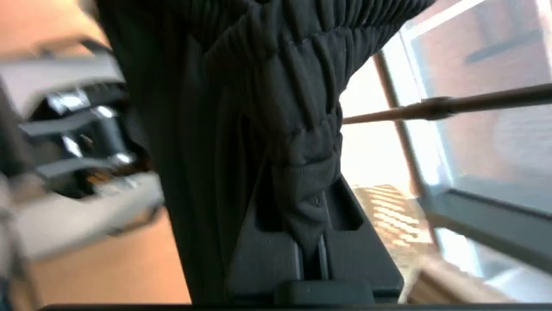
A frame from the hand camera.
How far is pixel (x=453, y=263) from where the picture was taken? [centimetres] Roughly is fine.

Approximately 103 cm.

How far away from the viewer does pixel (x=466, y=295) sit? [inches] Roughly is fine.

Approximately 36 in.

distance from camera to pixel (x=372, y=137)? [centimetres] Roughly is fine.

Approximately 120 cm.

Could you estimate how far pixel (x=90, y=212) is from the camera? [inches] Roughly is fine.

Approximately 32 in.

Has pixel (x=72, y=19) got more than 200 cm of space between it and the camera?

No.

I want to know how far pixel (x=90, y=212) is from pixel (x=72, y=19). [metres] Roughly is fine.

Approximately 0.69 m.

